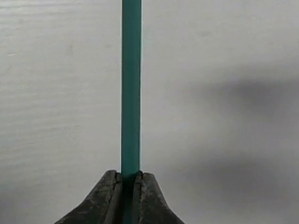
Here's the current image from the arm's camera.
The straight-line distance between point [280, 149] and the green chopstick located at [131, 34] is 26.0 cm.
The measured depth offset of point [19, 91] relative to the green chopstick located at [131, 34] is 11.1 cm.
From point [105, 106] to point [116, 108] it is 0.8 cm.
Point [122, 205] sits 13.4 cm from the camera.
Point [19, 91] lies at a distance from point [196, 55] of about 12.9 cm.
